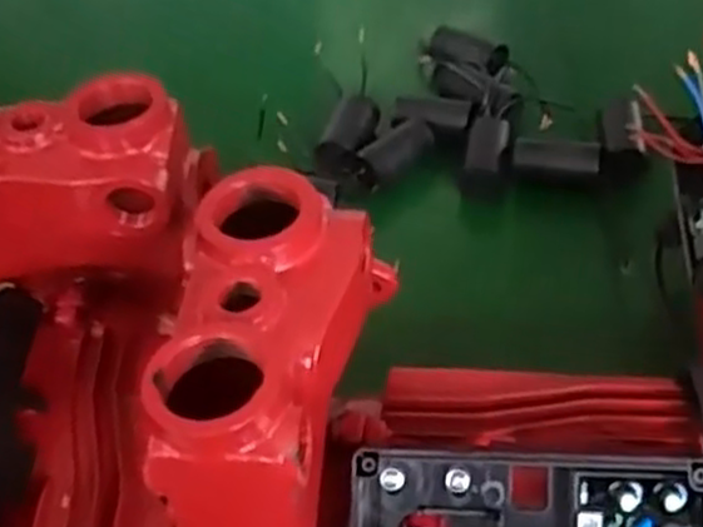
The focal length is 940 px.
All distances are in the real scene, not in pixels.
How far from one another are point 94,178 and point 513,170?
0.321 metres

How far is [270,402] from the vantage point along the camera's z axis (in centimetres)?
27.3

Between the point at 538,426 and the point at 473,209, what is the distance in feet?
0.961

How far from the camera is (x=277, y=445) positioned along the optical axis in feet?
0.900

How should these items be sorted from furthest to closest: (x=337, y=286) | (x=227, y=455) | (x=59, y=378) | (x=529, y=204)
(x=529, y=204) > (x=59, y=378) > (x=337, y=286) > (x=227, y=455)

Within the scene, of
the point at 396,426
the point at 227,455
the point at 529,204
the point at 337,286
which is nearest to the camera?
the point at 227,455

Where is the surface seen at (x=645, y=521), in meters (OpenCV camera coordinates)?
(0.100, 0.088, 0.315)

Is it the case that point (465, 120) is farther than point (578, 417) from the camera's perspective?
Yes

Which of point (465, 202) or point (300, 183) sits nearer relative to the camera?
point (300, 183)

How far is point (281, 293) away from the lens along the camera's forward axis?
30.7 cm

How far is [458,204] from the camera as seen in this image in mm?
640

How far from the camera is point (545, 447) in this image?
1.160 feet

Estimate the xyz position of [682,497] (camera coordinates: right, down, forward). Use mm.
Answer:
(111, 79, 311)

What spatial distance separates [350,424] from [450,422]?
41mm

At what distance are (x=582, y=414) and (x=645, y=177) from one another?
0.915ft

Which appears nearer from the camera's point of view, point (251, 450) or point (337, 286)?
point (251, 450)

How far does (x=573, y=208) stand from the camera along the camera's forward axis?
0.612 metres

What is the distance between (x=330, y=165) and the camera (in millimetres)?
634

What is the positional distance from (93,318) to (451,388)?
0.160m

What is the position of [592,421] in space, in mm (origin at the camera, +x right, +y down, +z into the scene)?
(93, 61, 360)

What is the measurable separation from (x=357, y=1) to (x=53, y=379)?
8.630 ft

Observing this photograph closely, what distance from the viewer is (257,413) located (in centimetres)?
27.3

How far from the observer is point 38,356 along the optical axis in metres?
0.398
